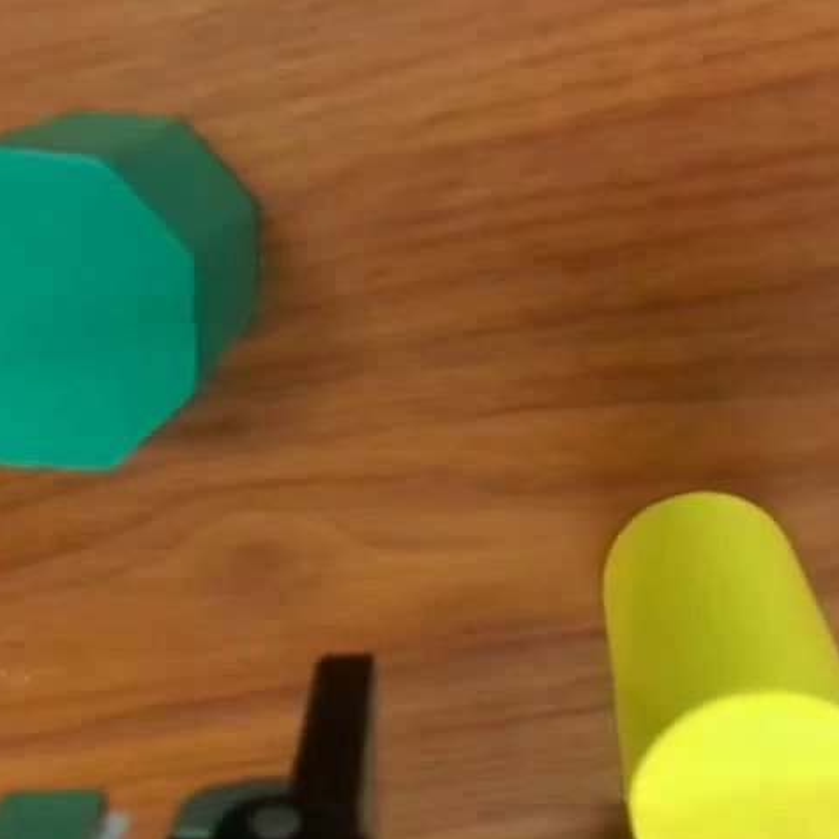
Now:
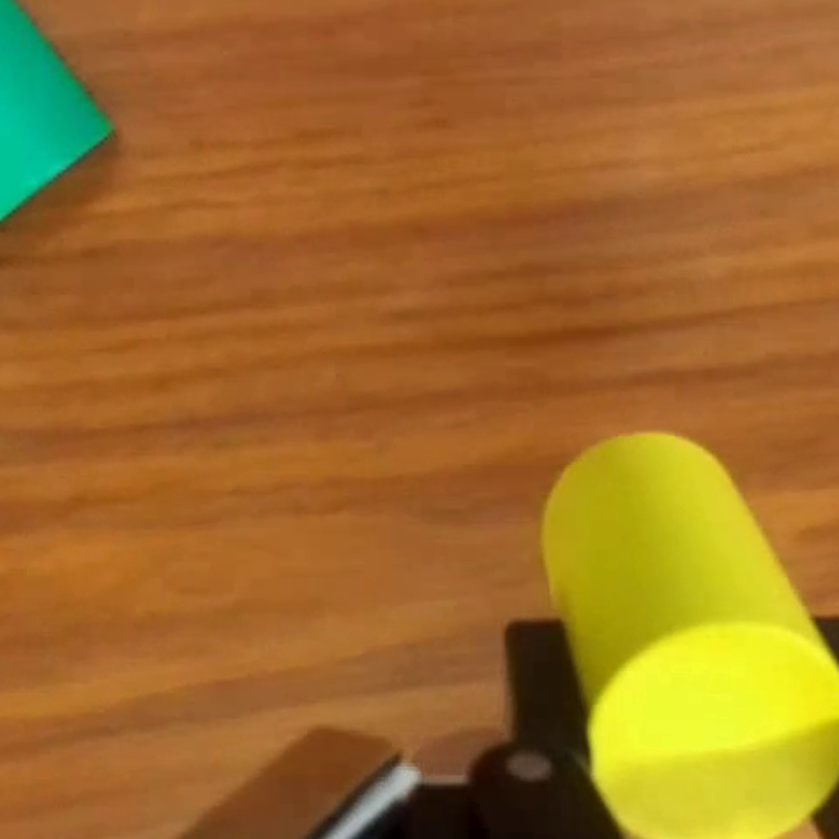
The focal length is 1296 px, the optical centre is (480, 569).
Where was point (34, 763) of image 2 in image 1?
out of view
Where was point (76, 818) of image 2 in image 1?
out of view
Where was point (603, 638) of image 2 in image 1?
moved
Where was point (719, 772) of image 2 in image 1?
moved
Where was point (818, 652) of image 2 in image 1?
moved
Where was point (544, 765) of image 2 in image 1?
on the gripper
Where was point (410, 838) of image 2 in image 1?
on the gripper
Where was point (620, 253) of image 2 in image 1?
out of view
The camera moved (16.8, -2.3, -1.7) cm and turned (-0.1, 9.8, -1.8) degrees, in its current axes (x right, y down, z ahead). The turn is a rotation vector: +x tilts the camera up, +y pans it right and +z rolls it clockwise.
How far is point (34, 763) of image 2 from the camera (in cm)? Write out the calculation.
Match in image 1: out of view, so can't triangulate
Estimated depth ≈ 23.8 cm
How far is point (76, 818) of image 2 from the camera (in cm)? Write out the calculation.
Match in image 1: out of view, so can't triangulate
Estimated depth ≈ 24.4 cm
